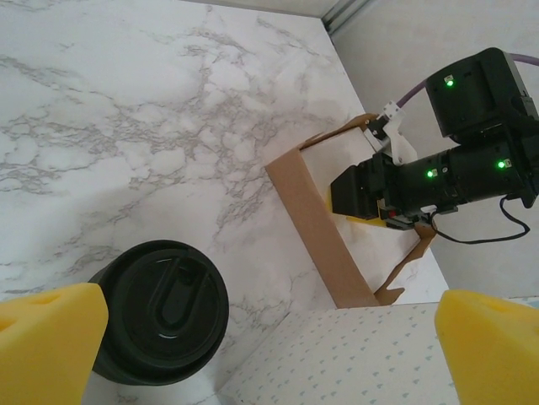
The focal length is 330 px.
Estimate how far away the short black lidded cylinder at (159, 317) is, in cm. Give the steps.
Real size ≈ 8.6 cm
Opposite edges: (158, 240), (161, 385)
Apparent size = √((161 − 158)² + (385 − 240)²) = 145 px
Depth = focal length × real size ÷ apparent size = 330 × 8.6 ÷ 145 = 19.6 cm
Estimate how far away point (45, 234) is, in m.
0.235
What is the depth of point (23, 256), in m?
0.224
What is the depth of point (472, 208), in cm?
57.8
